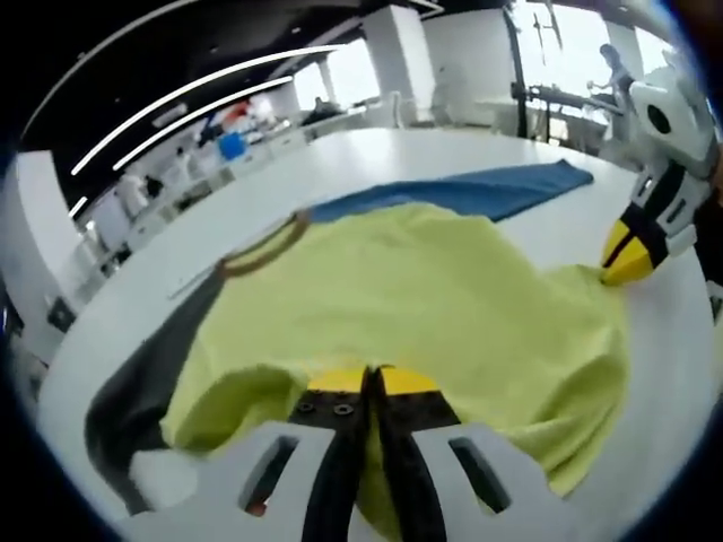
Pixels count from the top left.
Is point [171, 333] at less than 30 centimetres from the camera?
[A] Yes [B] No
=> A
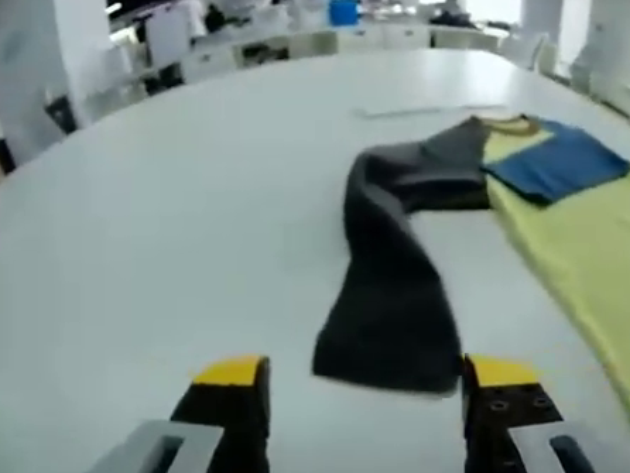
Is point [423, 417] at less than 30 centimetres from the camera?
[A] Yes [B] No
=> A
